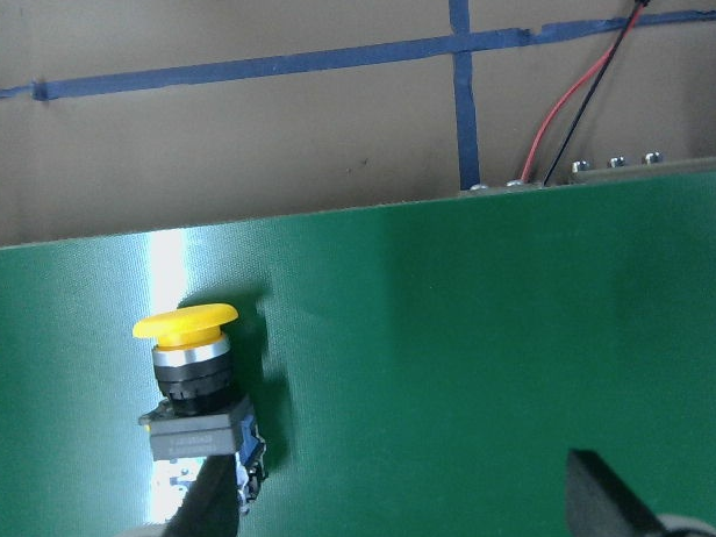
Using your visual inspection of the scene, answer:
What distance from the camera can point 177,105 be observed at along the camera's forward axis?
301 millimetres

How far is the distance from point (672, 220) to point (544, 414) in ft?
0.300

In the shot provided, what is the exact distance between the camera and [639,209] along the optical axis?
21.2 centimetres

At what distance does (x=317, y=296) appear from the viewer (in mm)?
225

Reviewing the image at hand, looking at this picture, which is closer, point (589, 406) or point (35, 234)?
point (589, 406)

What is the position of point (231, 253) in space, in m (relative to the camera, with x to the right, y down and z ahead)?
(-0.053, -0.006, 0.227)

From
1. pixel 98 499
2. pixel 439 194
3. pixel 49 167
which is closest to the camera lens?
pixel 98 499

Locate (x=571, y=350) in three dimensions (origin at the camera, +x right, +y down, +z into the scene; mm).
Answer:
(85, 33, 216)

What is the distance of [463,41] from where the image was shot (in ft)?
0.939

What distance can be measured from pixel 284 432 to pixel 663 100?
0.817 ft

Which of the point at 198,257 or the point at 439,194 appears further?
the point at 439,194

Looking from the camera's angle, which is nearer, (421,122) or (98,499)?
(98,499)

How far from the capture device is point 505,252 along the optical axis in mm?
217

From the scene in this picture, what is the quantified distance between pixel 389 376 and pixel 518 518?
77 mm

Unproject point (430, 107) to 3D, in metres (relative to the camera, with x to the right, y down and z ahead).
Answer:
(0.039, -0.086, 0.288)

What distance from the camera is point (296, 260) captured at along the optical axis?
0.225 m

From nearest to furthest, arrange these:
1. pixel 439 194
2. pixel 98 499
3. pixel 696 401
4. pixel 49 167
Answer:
pixel 696 401, pixel 98 499, pixel 439 194, pixel 49 167

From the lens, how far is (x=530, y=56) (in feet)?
0.929

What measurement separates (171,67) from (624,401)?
0.281 metres

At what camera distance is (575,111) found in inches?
11.08

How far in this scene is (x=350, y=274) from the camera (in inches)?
8.78

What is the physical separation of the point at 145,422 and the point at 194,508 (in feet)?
0.367

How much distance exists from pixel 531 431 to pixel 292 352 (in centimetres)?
10.3
